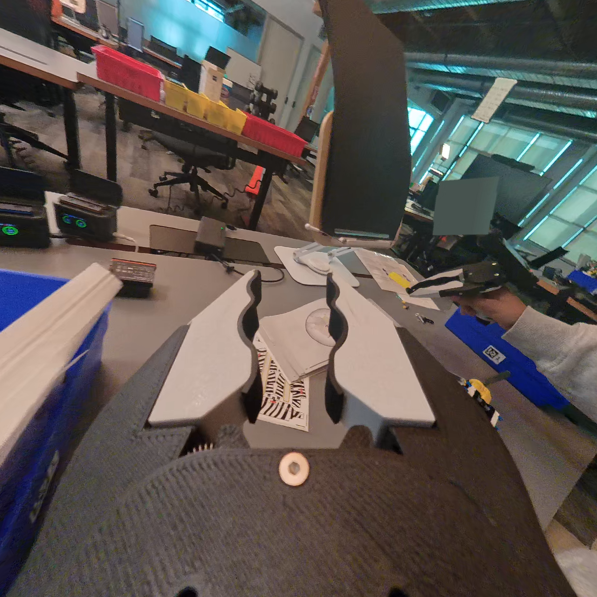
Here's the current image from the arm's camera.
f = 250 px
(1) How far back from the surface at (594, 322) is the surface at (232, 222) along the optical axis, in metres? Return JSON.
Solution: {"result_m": 1.01}
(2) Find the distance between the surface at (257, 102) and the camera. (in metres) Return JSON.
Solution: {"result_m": 1.79}
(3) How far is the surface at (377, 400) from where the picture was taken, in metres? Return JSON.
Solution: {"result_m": 0.07}
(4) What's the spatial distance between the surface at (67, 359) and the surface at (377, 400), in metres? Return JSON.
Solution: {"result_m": 0.19}
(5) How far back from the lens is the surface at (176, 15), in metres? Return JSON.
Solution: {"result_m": 4.84}
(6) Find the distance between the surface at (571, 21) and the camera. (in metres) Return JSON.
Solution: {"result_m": 3.09}
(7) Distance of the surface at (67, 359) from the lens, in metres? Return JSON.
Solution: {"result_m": 0.16}
